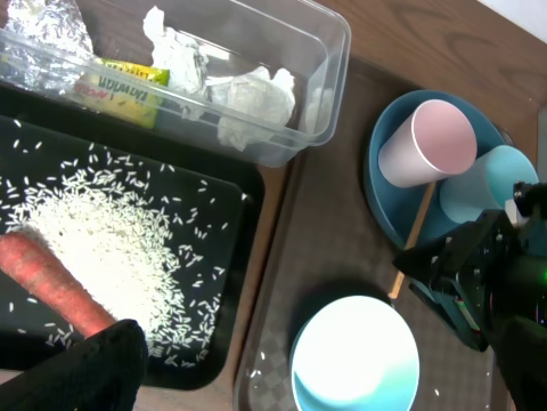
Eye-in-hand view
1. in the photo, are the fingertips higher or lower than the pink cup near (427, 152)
The fingertips are lower in the photo.
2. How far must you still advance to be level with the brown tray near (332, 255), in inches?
9.7 in ahead.
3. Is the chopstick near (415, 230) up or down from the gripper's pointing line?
Move the gripper down.
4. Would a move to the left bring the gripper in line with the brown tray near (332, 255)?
no
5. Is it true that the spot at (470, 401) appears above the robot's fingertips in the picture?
No.
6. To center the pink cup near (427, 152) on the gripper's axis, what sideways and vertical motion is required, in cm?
It's 10.3 cm right and 3.5 cm down.
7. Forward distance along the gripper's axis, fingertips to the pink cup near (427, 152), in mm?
Roughly 263 mm ahead of the tips.
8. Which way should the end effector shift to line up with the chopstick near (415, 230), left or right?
The answer is right.
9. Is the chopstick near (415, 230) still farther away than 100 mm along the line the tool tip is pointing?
yes
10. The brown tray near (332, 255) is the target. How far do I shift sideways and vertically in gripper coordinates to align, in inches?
Shift 0.6 in right and 5.4 in down.
